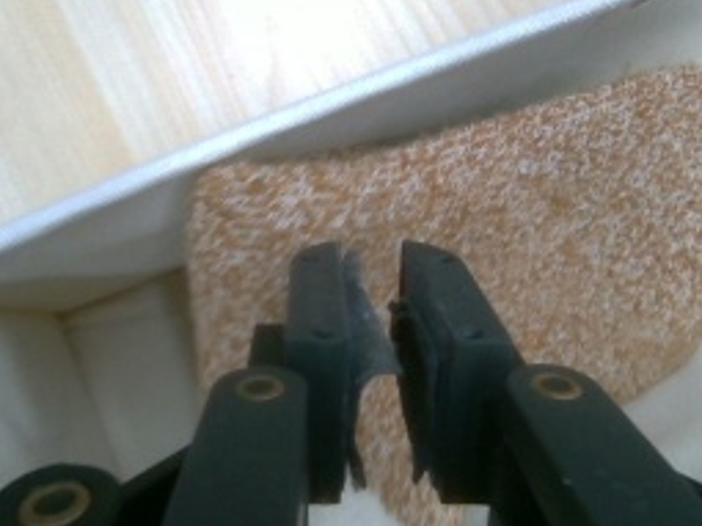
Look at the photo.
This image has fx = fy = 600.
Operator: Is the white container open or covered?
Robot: It is open at the top.
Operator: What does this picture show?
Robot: It shows a black two-fingered gripper above a speckled brown and white textile in a white container.
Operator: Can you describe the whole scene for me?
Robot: A dark gripper with two fingers reaches into a white, open box or bin. Inside lies a mottled brown and white piece of fabric-like material. Beyond the rim of the box is a pale wood-grain surface.
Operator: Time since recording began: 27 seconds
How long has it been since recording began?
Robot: 27 seconds
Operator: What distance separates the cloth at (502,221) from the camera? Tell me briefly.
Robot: Around 16.6 centimetres.
